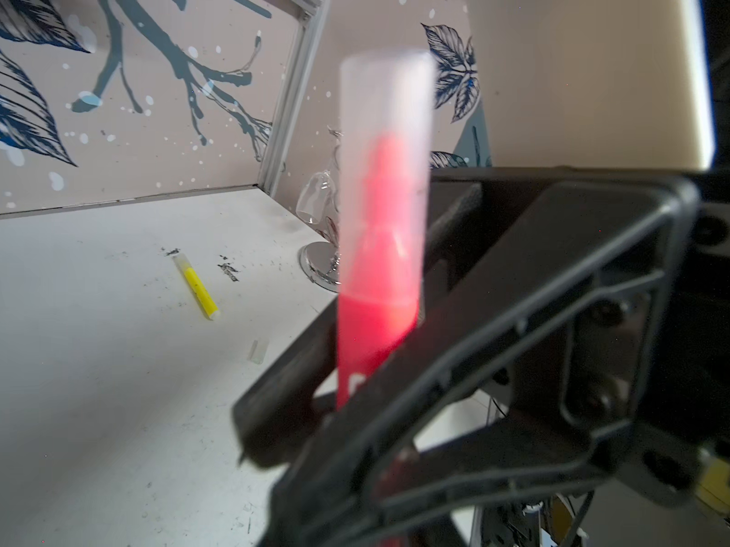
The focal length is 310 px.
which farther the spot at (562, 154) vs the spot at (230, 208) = The spot at (230, 208).
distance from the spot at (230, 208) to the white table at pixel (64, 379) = 17 inches.
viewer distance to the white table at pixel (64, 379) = 12 inches.
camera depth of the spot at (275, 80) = 28 inches.
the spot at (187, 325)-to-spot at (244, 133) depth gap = 13 inches.
